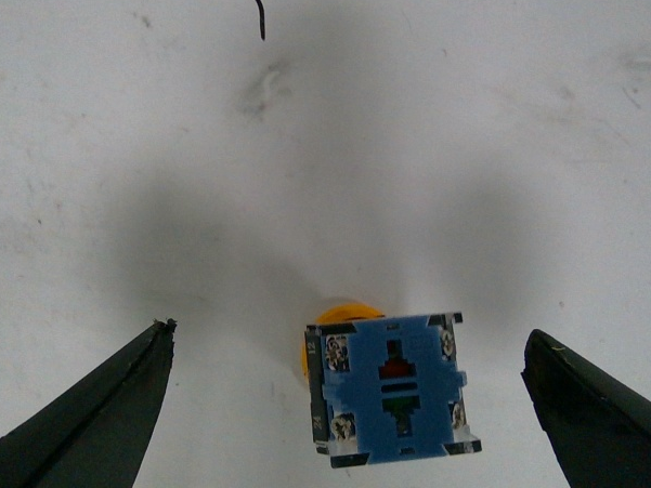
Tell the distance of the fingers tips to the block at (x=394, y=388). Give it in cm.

1.8 centimetres

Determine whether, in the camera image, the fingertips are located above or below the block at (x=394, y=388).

above

